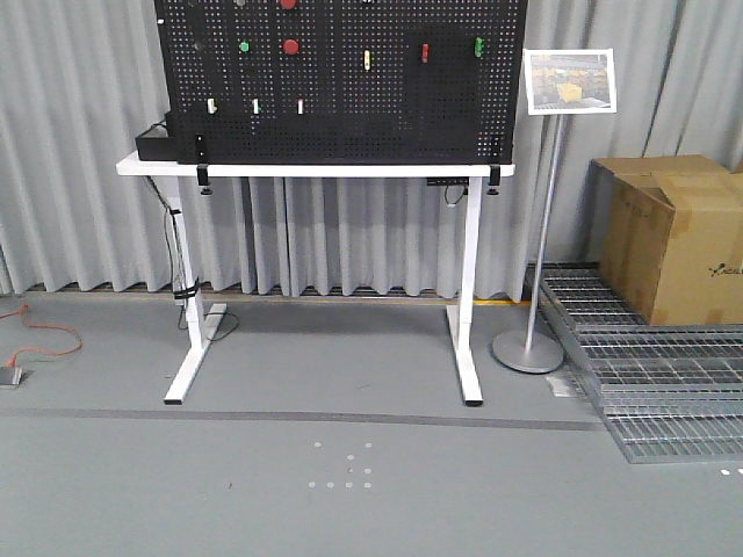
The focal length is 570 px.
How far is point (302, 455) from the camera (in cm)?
178.6
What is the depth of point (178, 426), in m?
1.922
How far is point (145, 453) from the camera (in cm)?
185.1
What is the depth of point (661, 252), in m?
1.962
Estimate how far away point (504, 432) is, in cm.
187.4
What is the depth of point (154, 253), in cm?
265.2
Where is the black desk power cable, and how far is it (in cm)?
(187, 287), 215.0 cm
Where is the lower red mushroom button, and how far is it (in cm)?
(290, 46), 154.3 cm
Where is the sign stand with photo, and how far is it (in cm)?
(558, 82), 183.9 cm
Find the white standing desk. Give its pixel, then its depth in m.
(197, 319), 2.229 m
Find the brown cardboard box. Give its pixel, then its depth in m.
(668, 230), 1.934 m
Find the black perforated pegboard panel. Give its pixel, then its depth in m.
(265, 81), 1.577 m
